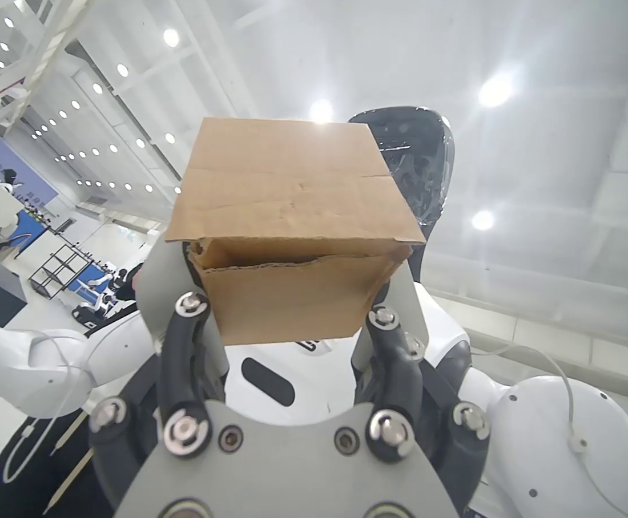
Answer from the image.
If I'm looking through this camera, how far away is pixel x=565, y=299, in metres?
7.942 m
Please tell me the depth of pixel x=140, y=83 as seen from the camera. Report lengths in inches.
285.5 in
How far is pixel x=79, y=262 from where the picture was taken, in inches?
246.0 in
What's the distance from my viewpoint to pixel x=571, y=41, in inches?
191.0 in
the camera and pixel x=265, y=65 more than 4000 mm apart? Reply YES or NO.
YES
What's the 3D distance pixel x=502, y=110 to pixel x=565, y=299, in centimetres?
559.9 cm
